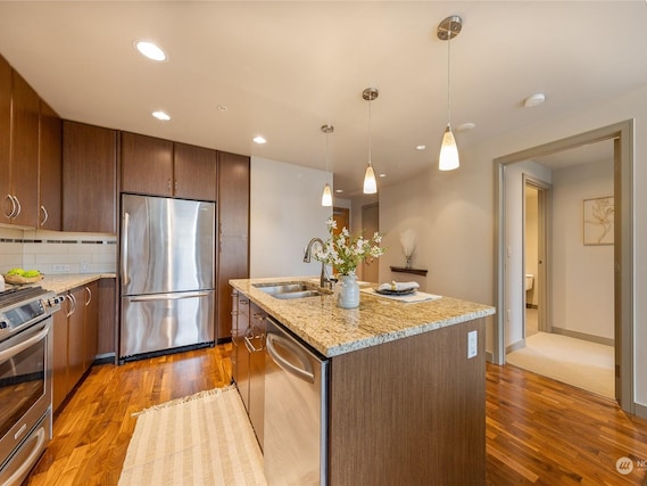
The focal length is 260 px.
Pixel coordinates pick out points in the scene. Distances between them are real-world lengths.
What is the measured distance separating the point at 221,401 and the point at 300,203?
2.60 meters

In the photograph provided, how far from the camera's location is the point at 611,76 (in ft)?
5.58

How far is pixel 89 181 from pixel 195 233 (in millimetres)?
1059

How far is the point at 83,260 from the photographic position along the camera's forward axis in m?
2.96

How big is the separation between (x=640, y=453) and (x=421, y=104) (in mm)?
2692

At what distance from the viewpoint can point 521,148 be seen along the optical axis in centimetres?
251

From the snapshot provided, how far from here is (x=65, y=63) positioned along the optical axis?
178 centimetres

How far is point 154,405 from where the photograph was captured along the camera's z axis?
211cm

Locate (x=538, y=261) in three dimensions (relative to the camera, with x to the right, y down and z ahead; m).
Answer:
(3.17, 0.27, 3.70)

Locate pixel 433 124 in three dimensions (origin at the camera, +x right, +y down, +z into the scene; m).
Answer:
(1.06, -1.13, 2.45)

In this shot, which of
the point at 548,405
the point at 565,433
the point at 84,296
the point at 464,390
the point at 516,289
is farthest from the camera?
the point at 516,289

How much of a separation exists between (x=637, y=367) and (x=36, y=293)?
13.2 feet

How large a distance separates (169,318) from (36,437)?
152 cm

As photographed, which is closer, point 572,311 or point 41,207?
point 41,207

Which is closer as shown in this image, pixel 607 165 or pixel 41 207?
pixel 41 207

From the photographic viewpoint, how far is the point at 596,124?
6.62 feet

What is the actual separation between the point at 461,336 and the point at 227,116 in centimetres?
252

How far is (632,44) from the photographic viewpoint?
4.71 ft

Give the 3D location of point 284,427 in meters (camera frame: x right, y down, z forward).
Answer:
(-0.16, 0.79, 1.14)

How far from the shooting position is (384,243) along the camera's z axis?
16.0 feet

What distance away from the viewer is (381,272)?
4.87 metres

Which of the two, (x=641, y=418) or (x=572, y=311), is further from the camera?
(x=572, y=311)

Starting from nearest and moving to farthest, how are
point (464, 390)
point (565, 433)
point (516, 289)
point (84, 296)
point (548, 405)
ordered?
point (464, 390) < point (565, 433) < point (548, 405) < point (84, 296) < point (516, 289)
